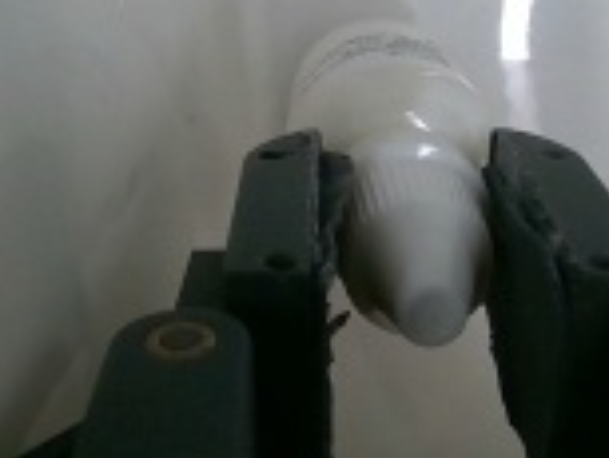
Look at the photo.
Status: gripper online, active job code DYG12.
What's the difference between how far pixel [535, 109] is and how far the small white bottle at pixel [400, 161] is from the camera in cm? Roughly is fine. Answer: roughly 7 cm
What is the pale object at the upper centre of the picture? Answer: A white bottle with a ribbed cap.
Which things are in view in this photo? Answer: A white bottle with a tapered cap, two dark gripper jaws and a glossy white surface are in view.
Compare the depth of pixel [292, 165] and pixel [244, 432]; which is closer to the camera? Answer: pixel [244, 432]
Which is closer to the camera if you compare pixel [292, 424] and pixel [340, 125]? Answer: pixel [292, 424]
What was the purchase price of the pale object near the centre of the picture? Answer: The photo cannot show its price.
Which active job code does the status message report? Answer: DYG12
depth from camera for pixel [531, 205]
Use cm. Roughly is fine. Answer: roughly 9 cm
